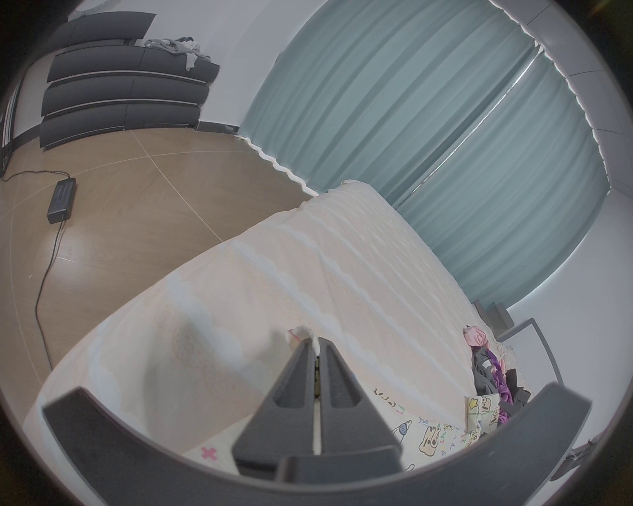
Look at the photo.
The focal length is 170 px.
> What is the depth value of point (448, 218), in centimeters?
113.0cm.
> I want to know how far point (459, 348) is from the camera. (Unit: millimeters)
322mm.
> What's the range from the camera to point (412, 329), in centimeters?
23.8cm.
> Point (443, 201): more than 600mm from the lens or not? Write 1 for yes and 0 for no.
1
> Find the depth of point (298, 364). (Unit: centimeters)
6.7cm.
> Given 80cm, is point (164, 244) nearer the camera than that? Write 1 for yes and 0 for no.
1
